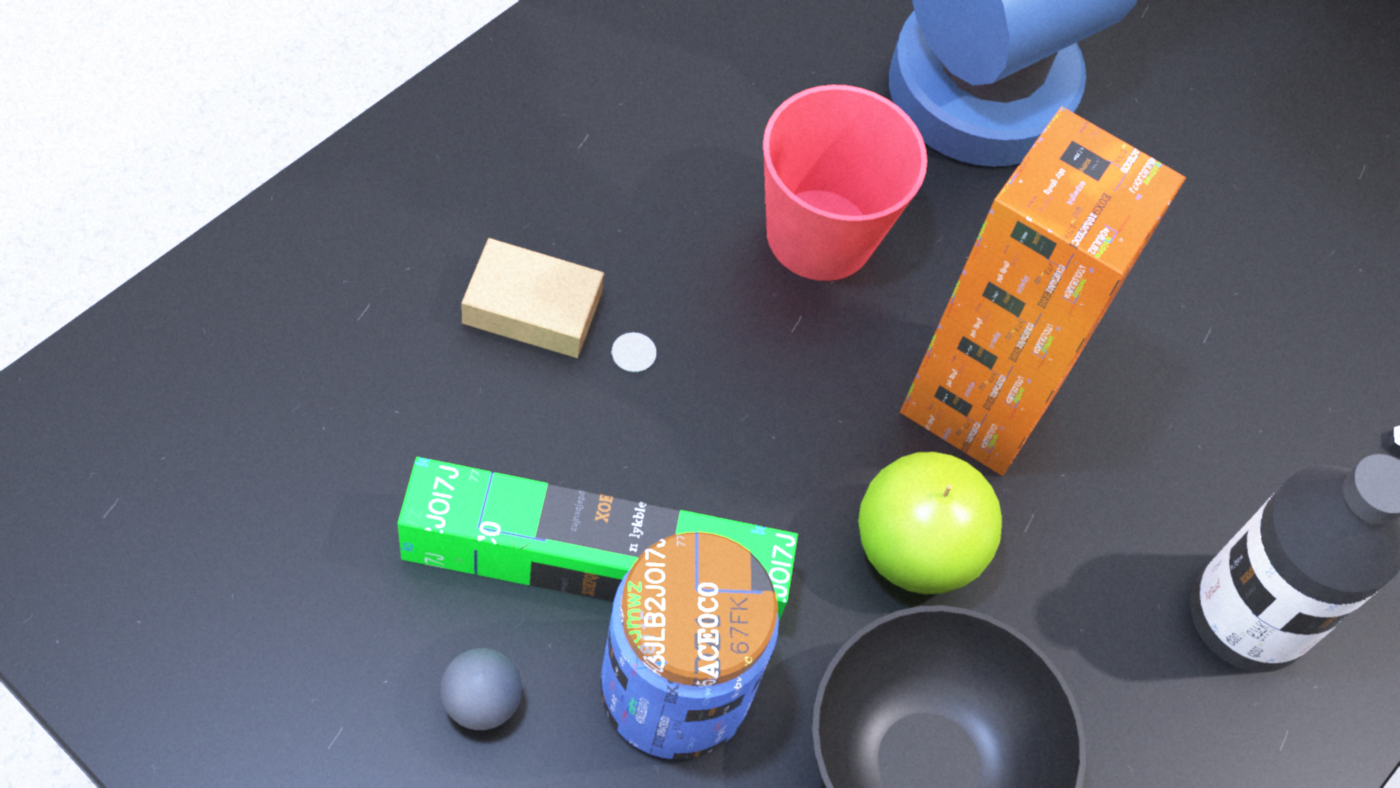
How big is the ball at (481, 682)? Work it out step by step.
Actual size ≈ 3.9 cm
Edge pixels: (481, 648), (481, 729)
Apparent size = 729 - 648 = 81 px
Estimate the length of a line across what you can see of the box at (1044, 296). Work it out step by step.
Actual size ≈ 6.8 cm
Edge pixels: (971, 252), (1095, 327)
Apparent size = √((1095 - 971)² + (327 - 252)²) = 145 px
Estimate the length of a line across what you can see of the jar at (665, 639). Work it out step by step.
Actual size ≈ 7.3 cm
Edge pixels: (610, 626), (766, 665)
Apparent size = √((766 - 610)² + (665 - 626)²) = 161 px
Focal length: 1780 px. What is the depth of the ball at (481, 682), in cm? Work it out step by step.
Distance from the camera = focal length · actual size / apparent size = 1780 · 3.9 / 81 = 85.7 cm
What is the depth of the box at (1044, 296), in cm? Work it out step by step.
Distance from the camera = focal length · actual size / apparent size = 1780 · 6.8 / 145 = 83.5 cm
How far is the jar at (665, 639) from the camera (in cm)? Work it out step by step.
Distance from the camera = focal length · actual size / apparent size = 1780 · 7.3 / 161 = 80.7 cm
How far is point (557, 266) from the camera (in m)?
0.992
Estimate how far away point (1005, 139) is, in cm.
105.8
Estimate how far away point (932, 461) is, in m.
0.915
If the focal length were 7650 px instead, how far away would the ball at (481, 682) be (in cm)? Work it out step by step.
Distance from the camera = focal length · actual size / apparent size = 7650 · 3.9 / 81 = 368.3 cm
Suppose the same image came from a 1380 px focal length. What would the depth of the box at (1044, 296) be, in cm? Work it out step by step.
Distance from the camera = focal length · actual size / apparent size = 1380 · 6.8 / 145 = 64.7 cm
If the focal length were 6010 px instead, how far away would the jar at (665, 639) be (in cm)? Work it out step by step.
Distance from the camera = focal length · actual size / apparent size = 6010 · 7.3 / 161 = 272.5 cm
